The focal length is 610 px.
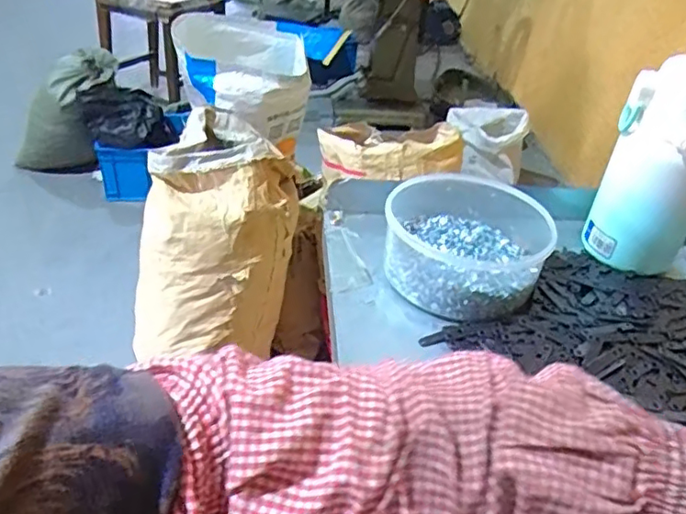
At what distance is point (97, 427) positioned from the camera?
22.8cm

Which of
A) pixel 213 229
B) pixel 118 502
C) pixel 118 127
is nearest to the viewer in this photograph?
pixel 118 502

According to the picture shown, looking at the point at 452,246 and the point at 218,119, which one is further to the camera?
the point at 218,119

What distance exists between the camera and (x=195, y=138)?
138.8 centimetres

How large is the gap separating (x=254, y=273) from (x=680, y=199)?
882 mm

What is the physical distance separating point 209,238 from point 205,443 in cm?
97.8

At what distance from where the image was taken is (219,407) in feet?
0.896

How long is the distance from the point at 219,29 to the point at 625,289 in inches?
56.11

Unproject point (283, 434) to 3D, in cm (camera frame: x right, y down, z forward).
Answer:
(-2.6, 7.8, 26.7)

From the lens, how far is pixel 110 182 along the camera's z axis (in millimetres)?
2284

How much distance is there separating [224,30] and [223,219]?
735mm

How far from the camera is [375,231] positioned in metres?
0.620

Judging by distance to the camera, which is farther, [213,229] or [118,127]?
[118,127]

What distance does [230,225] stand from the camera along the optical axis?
3.952ft

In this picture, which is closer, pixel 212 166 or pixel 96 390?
pixel 96 390

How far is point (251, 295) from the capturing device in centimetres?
132.1

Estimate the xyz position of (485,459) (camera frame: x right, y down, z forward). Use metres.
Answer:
(0.063, 0.090, 0.270)

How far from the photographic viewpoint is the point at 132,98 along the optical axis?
211.5 centimetres

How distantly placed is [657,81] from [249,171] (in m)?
0.826

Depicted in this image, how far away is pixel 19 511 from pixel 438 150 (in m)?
1.181

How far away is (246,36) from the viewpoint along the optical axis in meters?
1.705

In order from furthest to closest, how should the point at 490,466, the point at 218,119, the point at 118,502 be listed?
the point at 218,119
the point at 490,466
the point at 118,502

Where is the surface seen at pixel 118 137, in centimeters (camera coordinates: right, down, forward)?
(-79.5, -42.5, 214.8)
